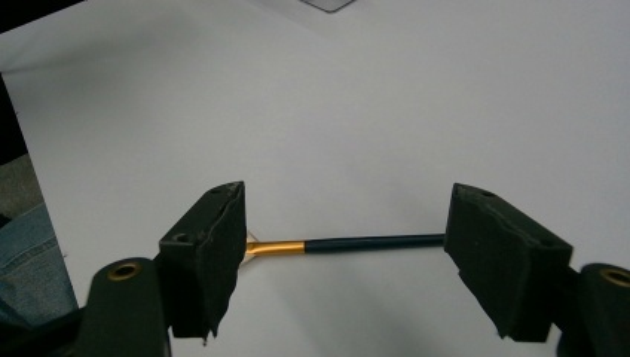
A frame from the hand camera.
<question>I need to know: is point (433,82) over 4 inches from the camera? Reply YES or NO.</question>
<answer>YES</answer>
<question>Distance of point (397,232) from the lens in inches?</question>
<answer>7.3</answer>
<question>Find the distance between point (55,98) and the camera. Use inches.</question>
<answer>13.1</answer>
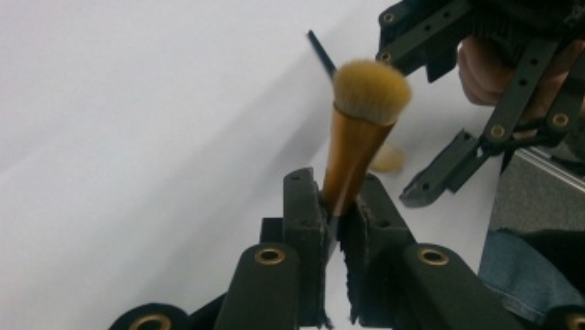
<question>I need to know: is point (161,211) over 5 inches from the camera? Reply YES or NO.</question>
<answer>YES</answer>
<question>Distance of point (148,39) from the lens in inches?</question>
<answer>11.8</answer>
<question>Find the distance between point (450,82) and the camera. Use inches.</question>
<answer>13.8</answer>
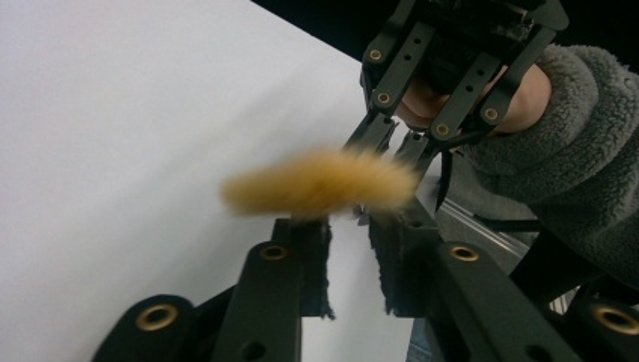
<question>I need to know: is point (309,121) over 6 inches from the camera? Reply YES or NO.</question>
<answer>YES</answer>
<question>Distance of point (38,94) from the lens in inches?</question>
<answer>9.7</answer>
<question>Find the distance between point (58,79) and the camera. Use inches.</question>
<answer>10.3</answer>
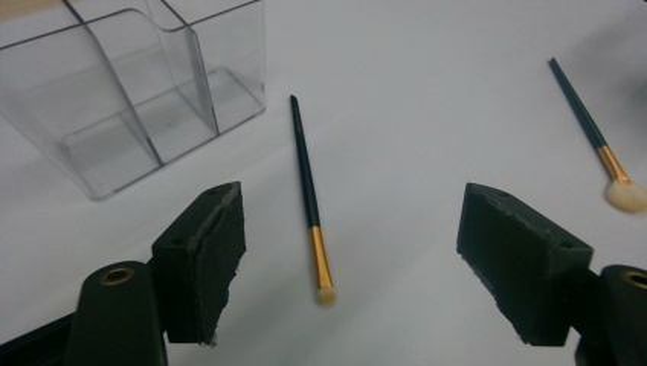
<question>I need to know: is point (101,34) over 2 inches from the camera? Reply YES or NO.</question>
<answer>YES</answer>
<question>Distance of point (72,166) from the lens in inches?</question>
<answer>6.5</answer>
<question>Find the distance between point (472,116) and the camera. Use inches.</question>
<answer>10.6</answer>
